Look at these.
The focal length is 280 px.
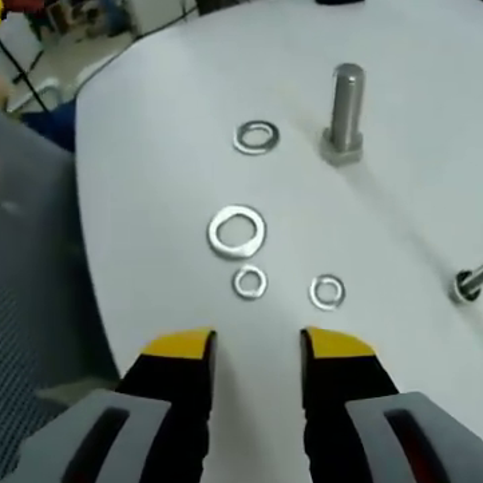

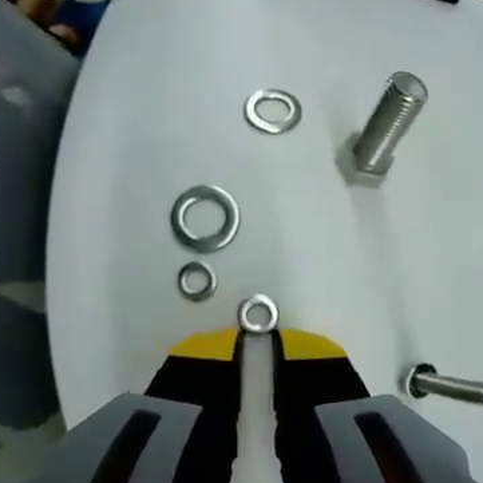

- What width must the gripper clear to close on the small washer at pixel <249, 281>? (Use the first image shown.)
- 1.8 cm
